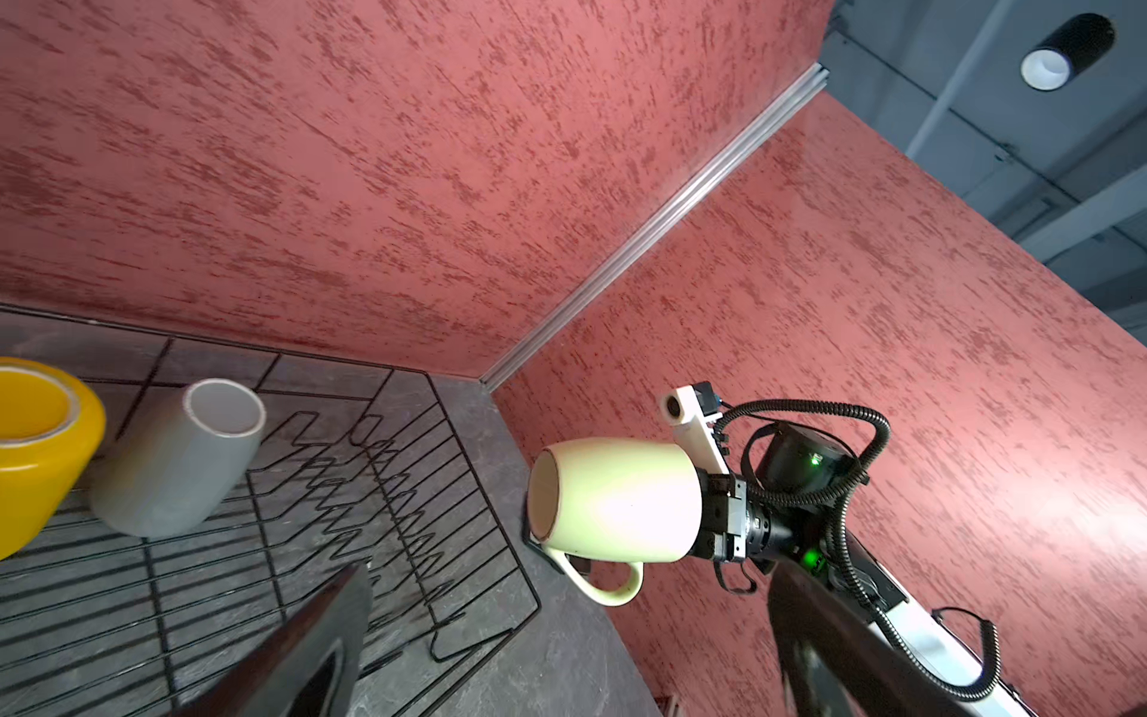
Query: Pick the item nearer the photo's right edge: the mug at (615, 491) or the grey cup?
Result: the mug
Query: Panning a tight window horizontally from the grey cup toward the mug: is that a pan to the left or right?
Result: right
